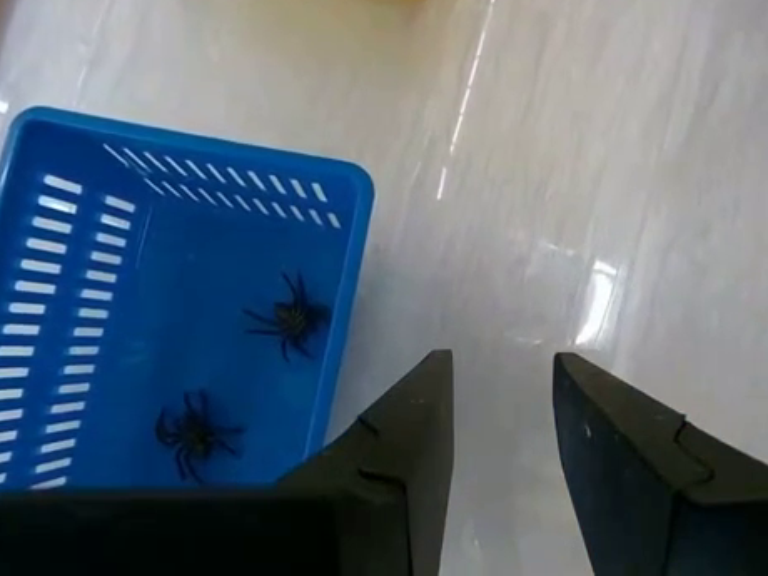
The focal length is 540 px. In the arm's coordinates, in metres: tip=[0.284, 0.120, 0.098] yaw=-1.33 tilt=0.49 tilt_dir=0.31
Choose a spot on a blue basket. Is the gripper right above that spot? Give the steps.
Blue basket: at (17, 309)
Where the gripper would land: (492, 365)
Gap right in the image ≈ -0.154 m
Gap up in the image ≈ 0.018 m
Image right, in the arm's axes = (cos(yaw), sin(yaw)) = (cos(-1.33), sin(-1.33)) = (0.238, -0.971)
Image up, in the arm's axes = (-sin(yaw), cos(yaw)) = (0.971, 0.238)
Move = gap right * image right + gap up * image up = -0.154 * (0.238, -0.971) + 0.018 * (0.971, 0.238) = (-0.019, 0.154) m
Goal = tip + move = (0.284, 0.120) + (-0.019, 0.154) = (0.265, 0.274) m
Distance to move = sqrt((-0.019)^2 + 0.154^2) = 0.155 m
Lined up (within 0.02 m)? 0.155 >= 0.02, so no
